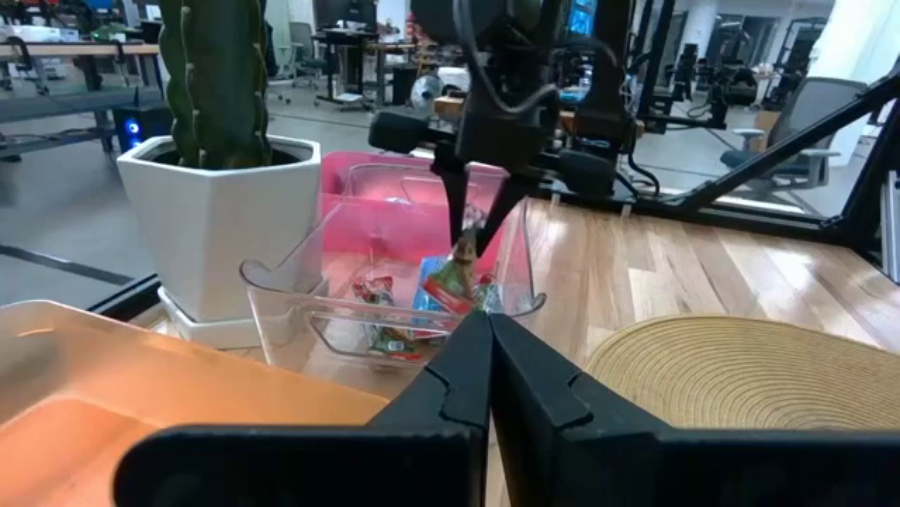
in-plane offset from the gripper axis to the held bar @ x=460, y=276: left: 0.2 in, then down: 3.1 in
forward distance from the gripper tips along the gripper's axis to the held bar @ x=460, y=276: 9.1 in
